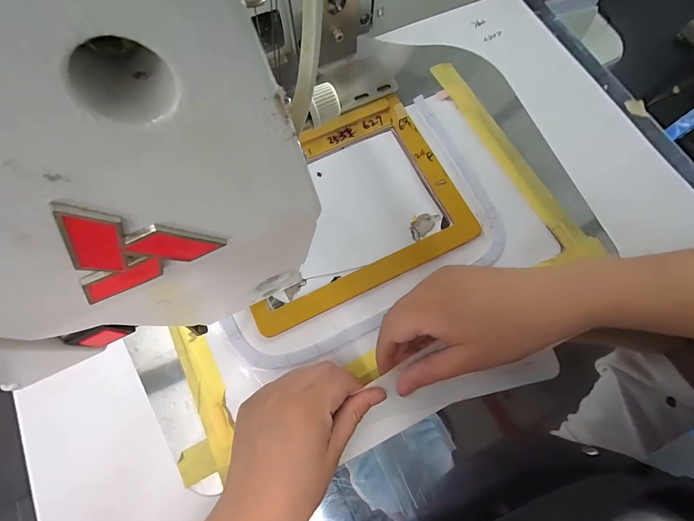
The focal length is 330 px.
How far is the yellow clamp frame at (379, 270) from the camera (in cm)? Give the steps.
Opposite edges: (249, 308), (466, 203)
True size ≈ 22.4 cm
Size in pixels = √((466 - 249)² + (308 - 203)²) = 241 px
Depth = focal length · true size / size in pixels = 330 · 22.4 / 241 = 30.7 cm
